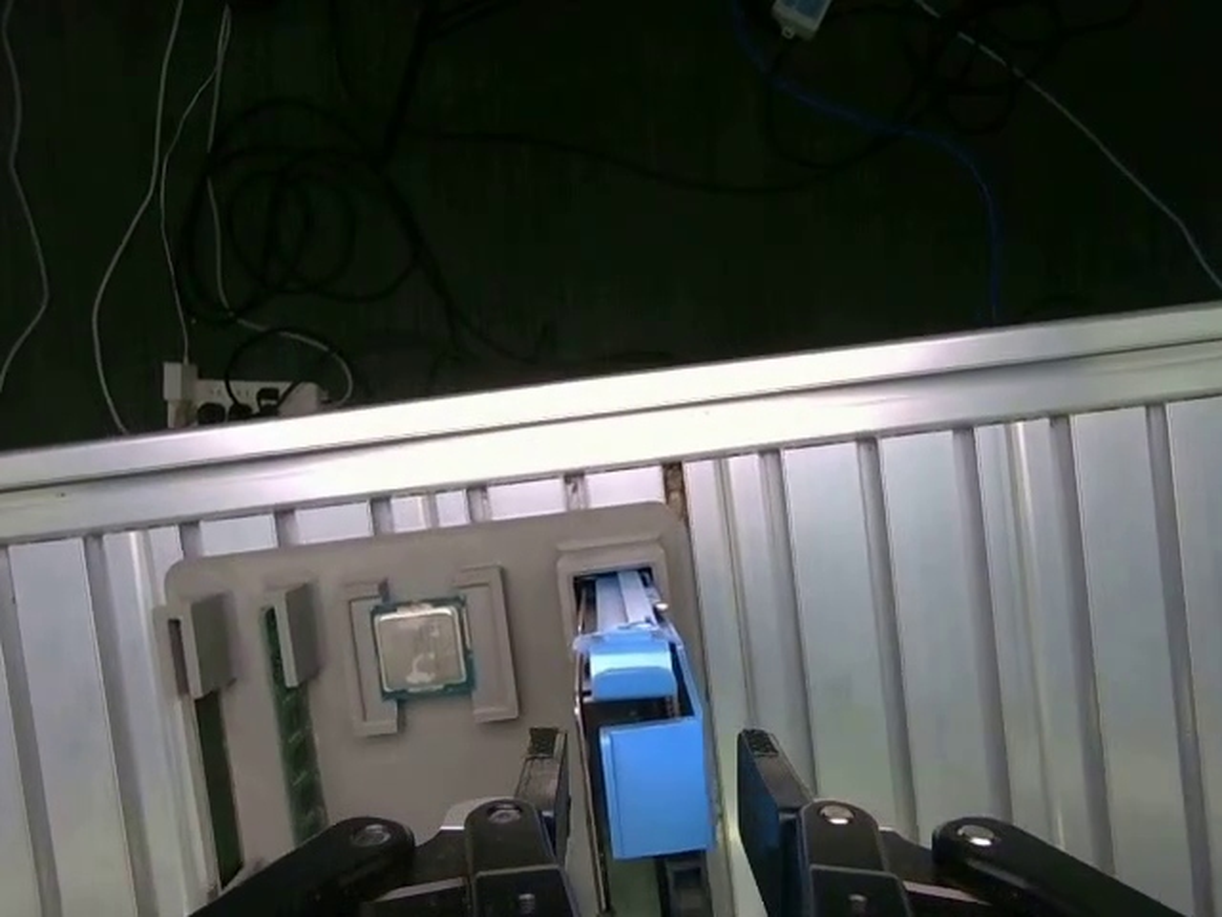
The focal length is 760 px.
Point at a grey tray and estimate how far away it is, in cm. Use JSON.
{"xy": [516, 545], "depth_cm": 29.9}
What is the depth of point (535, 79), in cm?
111.8
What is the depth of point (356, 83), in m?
1.121
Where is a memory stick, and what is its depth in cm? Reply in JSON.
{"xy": [293, 728], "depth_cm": 28.4}
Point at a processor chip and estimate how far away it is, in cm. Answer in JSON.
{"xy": [417, 644], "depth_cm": 28.7}
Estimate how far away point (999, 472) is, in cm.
30.7
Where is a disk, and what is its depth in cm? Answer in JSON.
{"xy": [638, 755], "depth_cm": 14.9}
